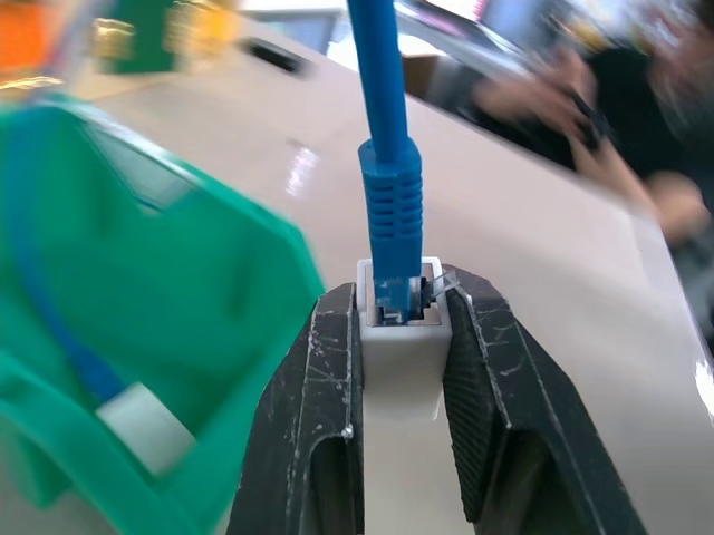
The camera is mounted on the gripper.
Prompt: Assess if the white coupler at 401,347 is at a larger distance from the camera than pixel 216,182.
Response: no

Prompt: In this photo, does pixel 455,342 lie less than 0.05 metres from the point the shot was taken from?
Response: no

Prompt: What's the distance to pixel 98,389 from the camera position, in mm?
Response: The estimated depth of pixel 98,389 from the camera is 185 millimetres.

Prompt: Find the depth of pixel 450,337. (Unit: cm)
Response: Pixel 450,337 appears at a camera distance of 7.9 centimetres.

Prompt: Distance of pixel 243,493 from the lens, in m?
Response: The camera is separated from pixel 243,493 by 0.052 metres.

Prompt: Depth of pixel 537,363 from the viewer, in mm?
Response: The distance between the lens and pixel 537,363 is 64 millimetres.

